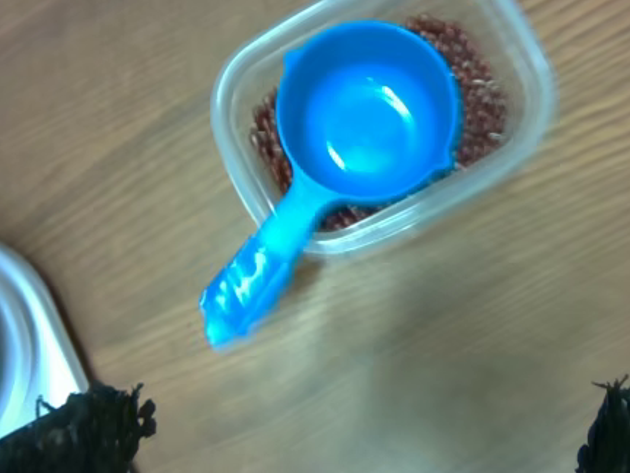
According to the wrist camera, the small blue scoop sits relative to the claw's center line at 35 mm up.
The small blue scoop lies ahead of the gripper tips, along the gripper axis, by 192 mm.
